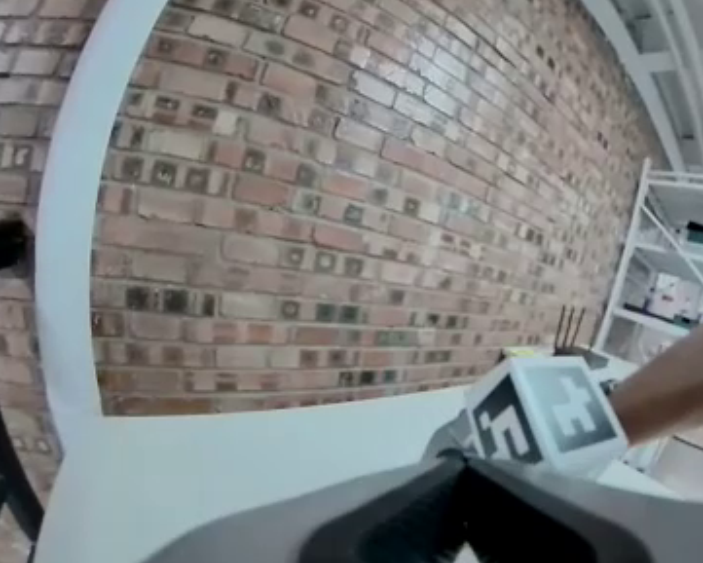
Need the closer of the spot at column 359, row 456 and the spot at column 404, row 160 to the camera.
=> the spot at column 359, row 456
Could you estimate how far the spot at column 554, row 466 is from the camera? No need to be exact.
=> about 97 millimetres
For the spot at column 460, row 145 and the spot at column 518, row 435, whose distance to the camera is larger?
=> the spot at column 460, row 145
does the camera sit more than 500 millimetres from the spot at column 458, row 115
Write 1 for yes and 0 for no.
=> 1
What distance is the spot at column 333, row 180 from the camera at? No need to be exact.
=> about 688 millimetres
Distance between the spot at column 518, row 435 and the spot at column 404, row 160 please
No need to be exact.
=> about 727 millimetres
